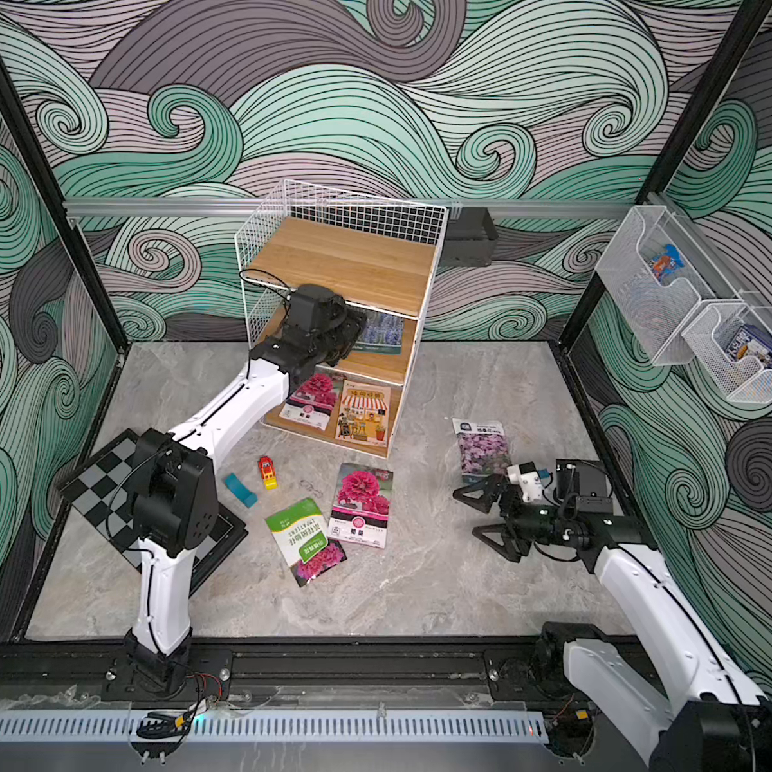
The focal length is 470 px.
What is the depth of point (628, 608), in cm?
52.2
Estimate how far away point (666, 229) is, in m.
0.877
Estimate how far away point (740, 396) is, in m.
0.661
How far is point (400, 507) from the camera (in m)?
0.940
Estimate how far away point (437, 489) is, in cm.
97.0
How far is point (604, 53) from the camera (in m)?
0.771
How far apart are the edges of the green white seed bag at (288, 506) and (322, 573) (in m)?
0.145
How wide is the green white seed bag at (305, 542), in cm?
10.5
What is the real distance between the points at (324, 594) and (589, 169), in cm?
96.9
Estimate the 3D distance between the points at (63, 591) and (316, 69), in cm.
102.4
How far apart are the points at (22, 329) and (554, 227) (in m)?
1.110
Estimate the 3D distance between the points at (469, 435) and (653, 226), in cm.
54.6
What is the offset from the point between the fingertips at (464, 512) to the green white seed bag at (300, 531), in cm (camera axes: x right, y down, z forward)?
-28.7, 6.4, 10.1
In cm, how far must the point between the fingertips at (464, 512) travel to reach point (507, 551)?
9.0
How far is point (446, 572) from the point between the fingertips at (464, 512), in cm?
14.0
